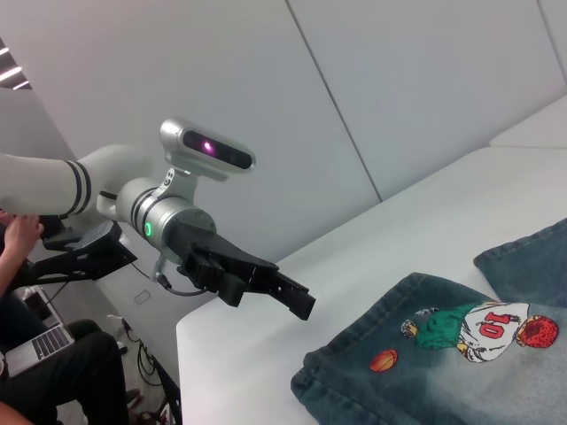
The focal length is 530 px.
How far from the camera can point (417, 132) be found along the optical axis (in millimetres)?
916

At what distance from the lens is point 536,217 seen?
59.4 centimetres

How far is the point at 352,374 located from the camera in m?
0.483

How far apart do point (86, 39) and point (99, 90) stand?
7.3 centimetres

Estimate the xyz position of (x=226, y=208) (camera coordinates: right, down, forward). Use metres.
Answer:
(-0.103, -0.008, 0.872)

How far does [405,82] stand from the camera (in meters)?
0.892

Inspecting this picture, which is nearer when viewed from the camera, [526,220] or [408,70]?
[526,220]

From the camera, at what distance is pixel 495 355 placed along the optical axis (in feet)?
1.361

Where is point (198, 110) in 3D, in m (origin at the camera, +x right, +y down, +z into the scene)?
(-0.140, -0.160, 0.832)

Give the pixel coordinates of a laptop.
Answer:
[35, 350]

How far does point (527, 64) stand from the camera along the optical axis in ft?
3.055

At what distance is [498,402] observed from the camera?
37.1 centimetres

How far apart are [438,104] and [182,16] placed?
1.436 ft

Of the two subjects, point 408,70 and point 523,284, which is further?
point 408,70

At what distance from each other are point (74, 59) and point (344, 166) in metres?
0.443

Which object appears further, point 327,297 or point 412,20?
point 412,20

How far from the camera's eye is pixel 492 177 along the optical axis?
0.778 meters

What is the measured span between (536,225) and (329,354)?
10.33 inches
